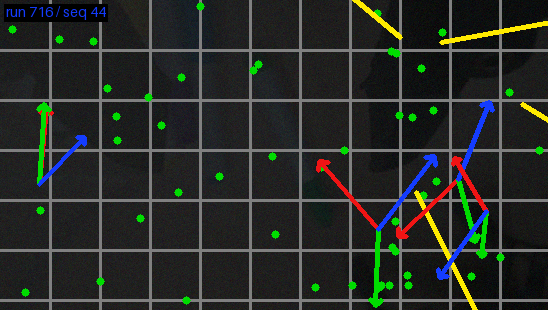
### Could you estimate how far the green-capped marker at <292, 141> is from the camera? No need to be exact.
The camera is 26 cm from the green-capped marker at <292, 141>.

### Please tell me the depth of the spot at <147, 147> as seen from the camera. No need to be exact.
9 cm or so.

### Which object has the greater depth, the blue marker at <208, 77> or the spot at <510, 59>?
The blue marker at <208, 77> is more distant.

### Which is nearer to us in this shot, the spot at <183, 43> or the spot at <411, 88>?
Looks like the spot at <411, 88>.

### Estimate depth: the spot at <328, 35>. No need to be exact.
23 cm from the camera.

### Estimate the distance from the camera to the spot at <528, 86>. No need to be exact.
About 23 cm from the camera.

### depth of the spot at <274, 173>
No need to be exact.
The spot at <274, 173> sits about 29 cm away.

